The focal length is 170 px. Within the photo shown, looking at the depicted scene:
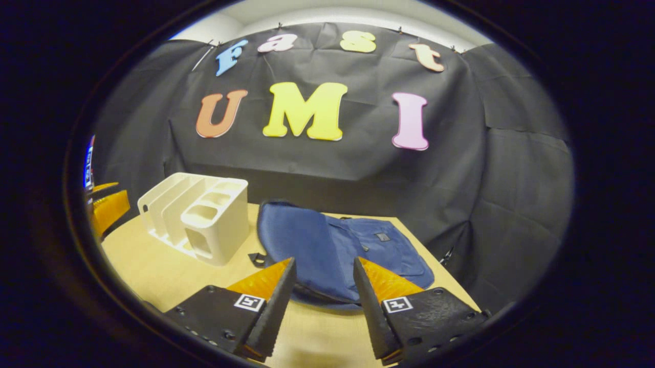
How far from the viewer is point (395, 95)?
550 millimetres

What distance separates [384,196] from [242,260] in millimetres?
624

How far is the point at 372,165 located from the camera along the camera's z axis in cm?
65.4

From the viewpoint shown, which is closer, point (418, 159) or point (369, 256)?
point (369, 256)

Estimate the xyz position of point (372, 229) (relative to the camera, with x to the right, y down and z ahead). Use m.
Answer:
(0.129, 0.088, 0.432)

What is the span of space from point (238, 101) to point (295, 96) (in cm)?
29.9

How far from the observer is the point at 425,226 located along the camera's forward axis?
2.427 ft

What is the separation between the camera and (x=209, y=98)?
0.60 m

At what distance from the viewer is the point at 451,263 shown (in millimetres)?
665

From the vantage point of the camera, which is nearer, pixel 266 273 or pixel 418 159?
pixel 266 273

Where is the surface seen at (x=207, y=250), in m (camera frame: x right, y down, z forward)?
(-0.253, 0.123, 0.281)

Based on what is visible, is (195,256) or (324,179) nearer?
(195,256)

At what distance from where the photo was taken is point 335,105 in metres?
0.60

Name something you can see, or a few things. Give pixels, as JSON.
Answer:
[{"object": "schoolbag", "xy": [343, 250]}]

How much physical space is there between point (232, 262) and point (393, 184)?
0.68 metres

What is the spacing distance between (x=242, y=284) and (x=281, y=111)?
74.7cm

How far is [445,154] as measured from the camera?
1.955 ft

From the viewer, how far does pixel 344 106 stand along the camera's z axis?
600mm
